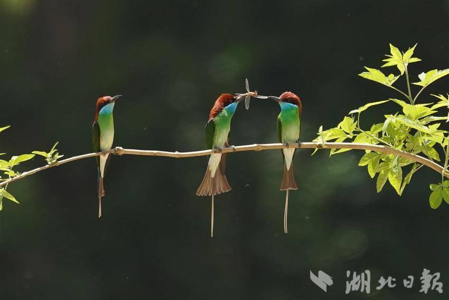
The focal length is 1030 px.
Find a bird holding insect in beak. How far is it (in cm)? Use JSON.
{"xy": [220, 142], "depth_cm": 198.1}
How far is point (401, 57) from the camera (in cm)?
169.3
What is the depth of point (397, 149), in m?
1.587
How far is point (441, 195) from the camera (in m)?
1.631
